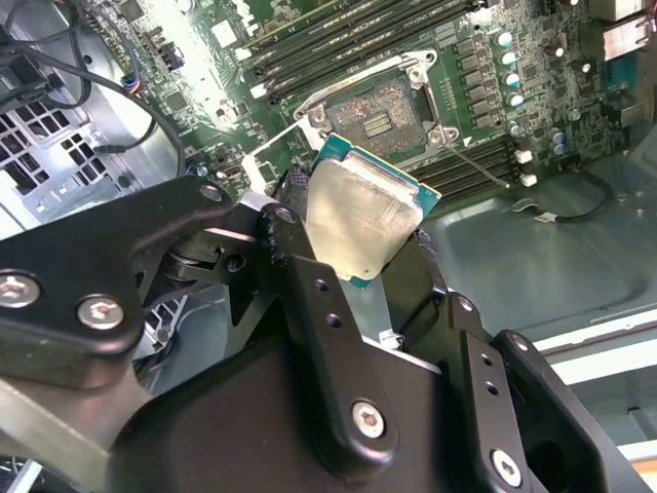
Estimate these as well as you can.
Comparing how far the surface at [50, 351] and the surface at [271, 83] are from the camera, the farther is the surface at [271, 83].
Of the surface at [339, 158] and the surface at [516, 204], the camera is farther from the surface at [516, 204].
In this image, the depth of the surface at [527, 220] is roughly 290 millimetres.
